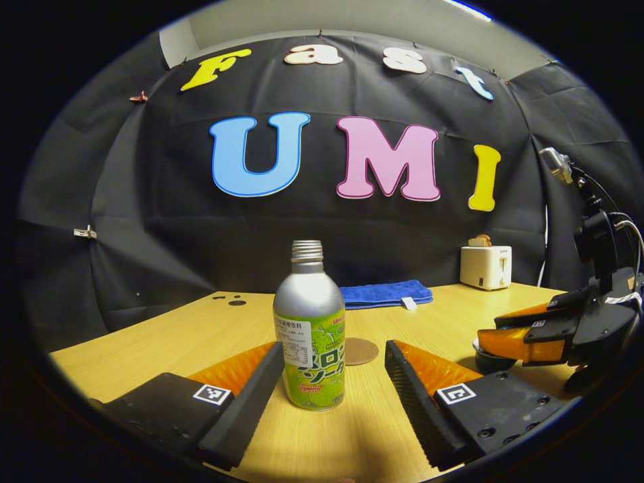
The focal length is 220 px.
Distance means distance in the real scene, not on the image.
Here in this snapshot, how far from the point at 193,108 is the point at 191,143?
0.207 metres

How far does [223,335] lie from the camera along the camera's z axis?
1.159 feet

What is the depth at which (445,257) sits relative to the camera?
2.114 feet

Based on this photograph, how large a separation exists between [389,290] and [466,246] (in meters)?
0.348

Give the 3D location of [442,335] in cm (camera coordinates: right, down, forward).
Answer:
(21.5, 19.2, 30.8)

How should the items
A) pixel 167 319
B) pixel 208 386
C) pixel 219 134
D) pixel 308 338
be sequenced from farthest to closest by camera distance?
pixel 219 134, pixel 167 319, pixel 308 338, pixel 208 386

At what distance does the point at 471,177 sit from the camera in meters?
0.585

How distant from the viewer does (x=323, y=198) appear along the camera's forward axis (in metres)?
0.609

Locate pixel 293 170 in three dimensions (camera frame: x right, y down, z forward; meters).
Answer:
(-0.085, -0.234, 0.592)

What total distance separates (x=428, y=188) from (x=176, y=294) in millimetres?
957

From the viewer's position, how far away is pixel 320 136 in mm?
591

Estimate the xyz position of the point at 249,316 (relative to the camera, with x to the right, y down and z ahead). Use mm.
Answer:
(-177, 204, 470)

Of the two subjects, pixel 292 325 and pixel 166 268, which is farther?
pixel 166 268

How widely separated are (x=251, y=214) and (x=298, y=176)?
7.37 inches

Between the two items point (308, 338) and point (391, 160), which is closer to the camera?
point (308, 338)

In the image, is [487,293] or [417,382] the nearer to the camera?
[417,382]

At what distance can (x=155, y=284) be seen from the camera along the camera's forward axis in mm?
632

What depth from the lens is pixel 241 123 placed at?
1.908 feet

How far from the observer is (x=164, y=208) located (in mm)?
613

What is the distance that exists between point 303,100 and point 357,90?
0.193 meters

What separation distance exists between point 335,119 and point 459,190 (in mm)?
490

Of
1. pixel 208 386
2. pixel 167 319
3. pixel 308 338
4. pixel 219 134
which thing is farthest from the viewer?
pixel 219 134

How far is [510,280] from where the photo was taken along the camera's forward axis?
1.645ft
